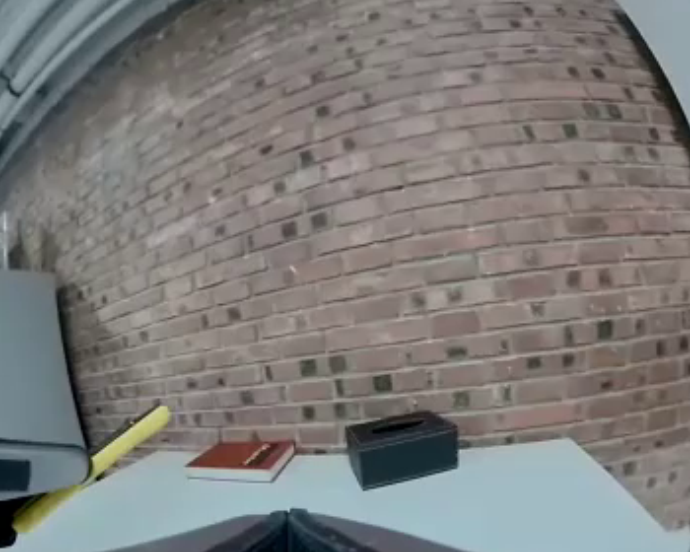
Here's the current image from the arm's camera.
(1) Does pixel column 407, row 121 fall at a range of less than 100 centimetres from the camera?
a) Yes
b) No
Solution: a)
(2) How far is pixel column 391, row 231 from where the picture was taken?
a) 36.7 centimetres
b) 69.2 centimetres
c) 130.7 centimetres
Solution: b)
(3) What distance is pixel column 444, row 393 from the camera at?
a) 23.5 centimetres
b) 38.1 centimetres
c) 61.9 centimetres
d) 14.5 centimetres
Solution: c)
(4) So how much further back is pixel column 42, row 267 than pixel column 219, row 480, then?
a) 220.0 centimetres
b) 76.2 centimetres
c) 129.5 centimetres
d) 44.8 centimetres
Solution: d)
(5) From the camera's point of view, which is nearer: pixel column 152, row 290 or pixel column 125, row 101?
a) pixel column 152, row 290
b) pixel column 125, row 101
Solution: a)
